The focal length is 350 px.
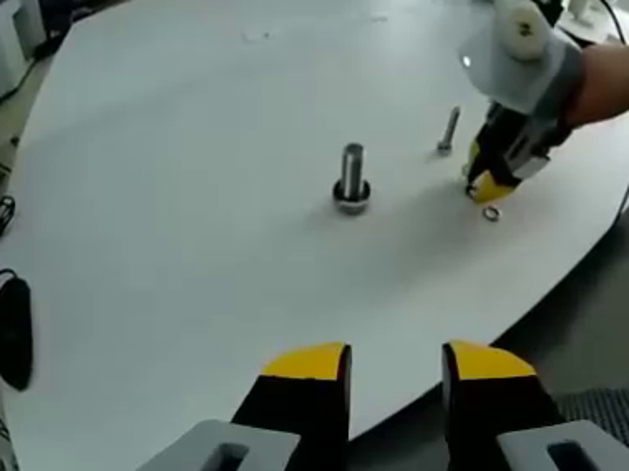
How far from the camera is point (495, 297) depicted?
27.2cm

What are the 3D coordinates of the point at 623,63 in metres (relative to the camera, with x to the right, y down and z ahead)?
(0.221, -0.122, 0.159)

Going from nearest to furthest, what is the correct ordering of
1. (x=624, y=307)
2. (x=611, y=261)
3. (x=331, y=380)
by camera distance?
(x=331, y=380) < (x=624, y=307) < (x=611, y=261)

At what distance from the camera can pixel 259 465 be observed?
0.189ft

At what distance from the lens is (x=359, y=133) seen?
39.5 cm

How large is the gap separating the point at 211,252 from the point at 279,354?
0.363 ft

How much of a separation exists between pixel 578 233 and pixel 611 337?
0.410ft

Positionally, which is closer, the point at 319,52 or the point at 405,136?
the point at 405,136

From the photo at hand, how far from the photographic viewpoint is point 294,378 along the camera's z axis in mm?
92

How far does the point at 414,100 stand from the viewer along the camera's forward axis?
1.420 feet

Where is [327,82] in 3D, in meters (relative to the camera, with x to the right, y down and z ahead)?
(0.013, -0.214, 0.460)

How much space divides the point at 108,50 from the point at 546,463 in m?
0.846

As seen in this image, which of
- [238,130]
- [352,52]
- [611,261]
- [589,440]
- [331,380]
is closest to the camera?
[589,440]

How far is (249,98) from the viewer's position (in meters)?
0.443

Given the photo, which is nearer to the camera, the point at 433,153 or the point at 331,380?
the point at 331,380

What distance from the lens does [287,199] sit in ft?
1.124

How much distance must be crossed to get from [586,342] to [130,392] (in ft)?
1.288

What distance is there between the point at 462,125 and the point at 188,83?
1.318ft

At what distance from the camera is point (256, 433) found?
6.8 cm

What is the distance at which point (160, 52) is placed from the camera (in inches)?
21.62

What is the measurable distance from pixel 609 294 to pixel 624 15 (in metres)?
1.862

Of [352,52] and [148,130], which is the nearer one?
[148,130]

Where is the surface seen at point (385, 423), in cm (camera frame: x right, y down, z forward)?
(4.4, 13.9, 22.7)
